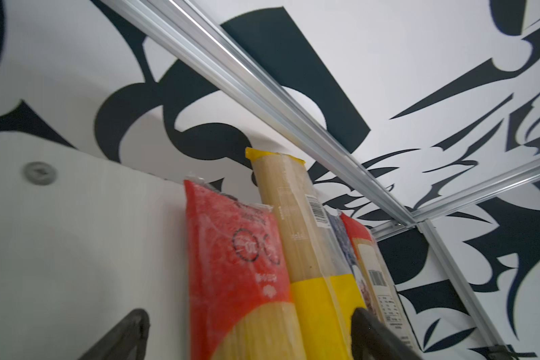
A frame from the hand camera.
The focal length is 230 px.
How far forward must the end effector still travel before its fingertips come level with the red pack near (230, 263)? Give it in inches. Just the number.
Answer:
1.4
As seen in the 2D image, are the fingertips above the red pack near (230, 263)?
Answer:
no
